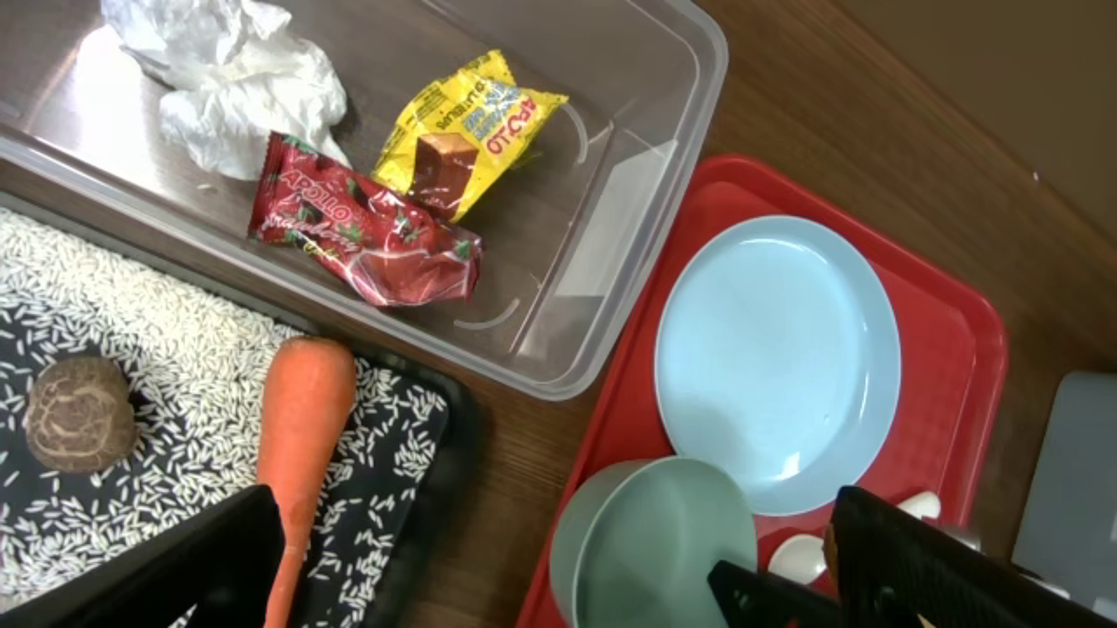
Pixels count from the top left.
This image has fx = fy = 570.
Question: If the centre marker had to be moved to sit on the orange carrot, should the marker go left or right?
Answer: left

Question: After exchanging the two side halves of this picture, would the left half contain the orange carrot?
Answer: no

